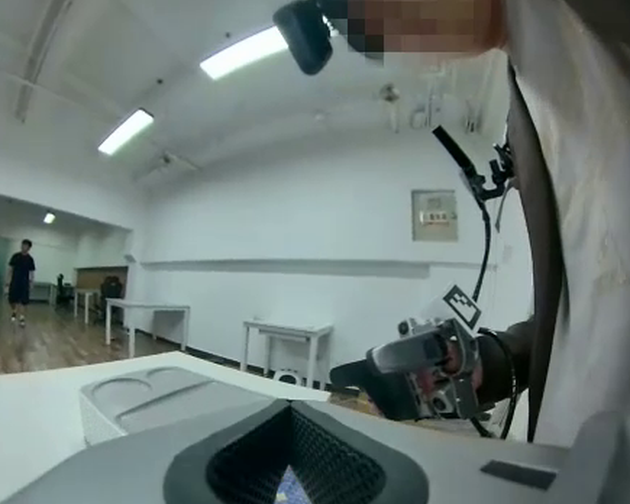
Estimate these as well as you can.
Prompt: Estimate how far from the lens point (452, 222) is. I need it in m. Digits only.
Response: 2.06

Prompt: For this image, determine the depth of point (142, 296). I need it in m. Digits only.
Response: 3.28

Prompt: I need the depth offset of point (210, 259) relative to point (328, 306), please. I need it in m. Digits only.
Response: 0.51

